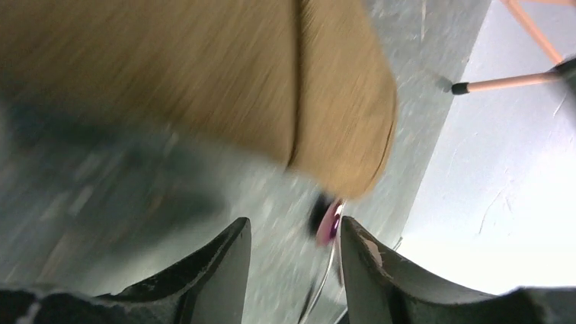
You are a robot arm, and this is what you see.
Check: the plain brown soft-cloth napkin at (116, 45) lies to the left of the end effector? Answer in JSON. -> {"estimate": true}
